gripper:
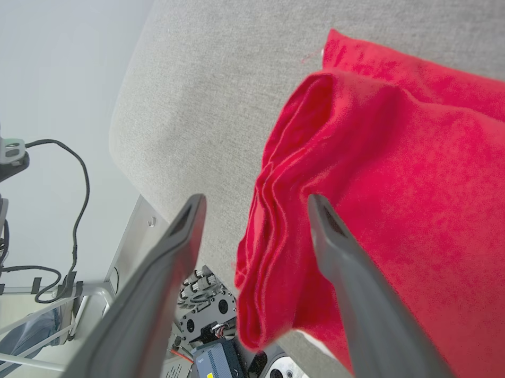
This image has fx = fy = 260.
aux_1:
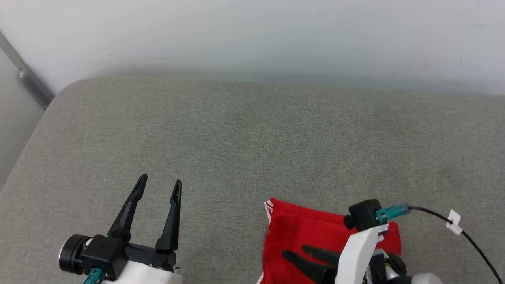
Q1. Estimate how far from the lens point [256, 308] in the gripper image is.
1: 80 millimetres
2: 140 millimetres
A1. 2

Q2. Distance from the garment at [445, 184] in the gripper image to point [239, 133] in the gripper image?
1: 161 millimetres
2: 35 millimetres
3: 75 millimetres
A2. 1

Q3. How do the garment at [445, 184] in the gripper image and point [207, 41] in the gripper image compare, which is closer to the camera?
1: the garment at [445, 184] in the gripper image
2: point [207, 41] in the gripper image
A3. 1

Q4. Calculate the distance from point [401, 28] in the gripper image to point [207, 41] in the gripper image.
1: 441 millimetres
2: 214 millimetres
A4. 2

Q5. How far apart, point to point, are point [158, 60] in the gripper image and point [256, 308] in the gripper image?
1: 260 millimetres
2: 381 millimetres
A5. 2

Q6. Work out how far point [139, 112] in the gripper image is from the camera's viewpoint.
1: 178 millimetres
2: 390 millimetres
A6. 2

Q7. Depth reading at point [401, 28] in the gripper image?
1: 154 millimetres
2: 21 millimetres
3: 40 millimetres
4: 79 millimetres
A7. 1

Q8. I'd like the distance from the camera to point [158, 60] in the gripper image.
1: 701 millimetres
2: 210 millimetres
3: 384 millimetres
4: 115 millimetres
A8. 3

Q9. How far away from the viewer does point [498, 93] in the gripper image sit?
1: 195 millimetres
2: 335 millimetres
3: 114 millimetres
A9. 3

